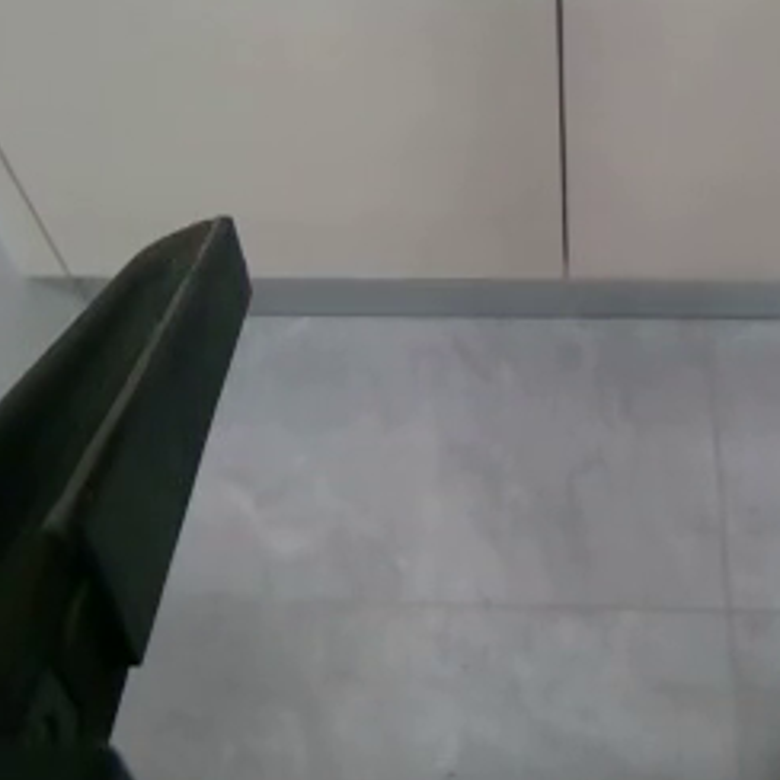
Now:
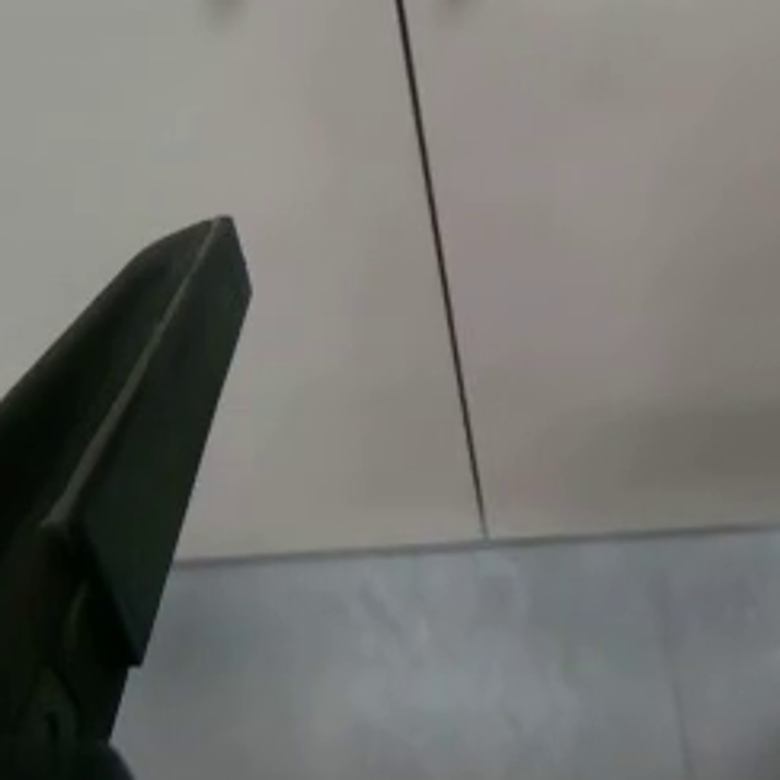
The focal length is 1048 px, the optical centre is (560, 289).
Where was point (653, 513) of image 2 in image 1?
[704, 255]
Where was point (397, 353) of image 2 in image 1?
[518, 65]
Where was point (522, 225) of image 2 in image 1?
out of view
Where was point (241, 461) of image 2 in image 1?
[387, 168]
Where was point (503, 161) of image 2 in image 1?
out of view
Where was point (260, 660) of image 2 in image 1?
[374, 386]
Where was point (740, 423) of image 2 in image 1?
[777, 162]
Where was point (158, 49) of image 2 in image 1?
out of view
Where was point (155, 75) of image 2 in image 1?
out of view
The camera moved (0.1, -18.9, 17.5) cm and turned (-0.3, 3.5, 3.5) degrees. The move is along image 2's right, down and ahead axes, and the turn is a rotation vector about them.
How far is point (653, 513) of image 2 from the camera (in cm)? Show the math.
Same point in image 1: (704, 255)
Lens distortion: small
Without the rotation = (704, 255) rotated by (0.3, -3.5, -3.5) degrees = (637, 243)
Shift in y = 243 - 513 = -270 px
Pixels from centre = 243 - 289 = -46 px
Depth = (focal length * move down - pixels from centre * move ahead) / shift = (1048 * (-18.9) - (-46) * 17.5) / (-270) = (-19807.2 - (-805)) / (-270) = -19002.2 / (-270) = 70.4 cm
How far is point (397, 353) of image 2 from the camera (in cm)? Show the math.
Same point in image 1: (518, 65)
Lens distortion: small
Without the rotation = (518, 65) rotated by (0.3, -3.5, -3.5) degrees = (440, 63)
Shift in y = 63 - 353 = -290 px
Pixels from centre = 63 - 289 = -226 px
Depth = (focal length * move down - pixels from centre * move ahead) / shift = (1048 * (-18.9) - (-226) * 17.5) / (-290) = (-19807.2 - (-3955)) / (-290) = -15852.2 / (-290) = 54.7 cm
